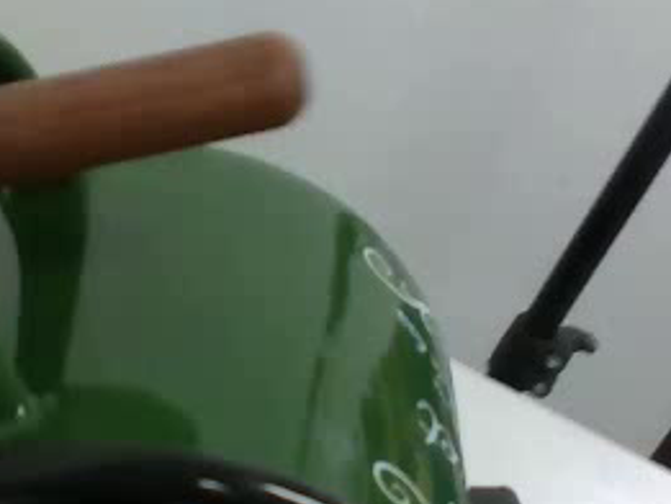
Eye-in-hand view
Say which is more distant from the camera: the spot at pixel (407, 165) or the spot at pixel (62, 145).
The spot at pixel (407, 165)
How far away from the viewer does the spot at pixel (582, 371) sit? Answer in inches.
43.4 in
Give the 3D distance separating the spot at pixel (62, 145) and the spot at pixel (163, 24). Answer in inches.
33.5 in
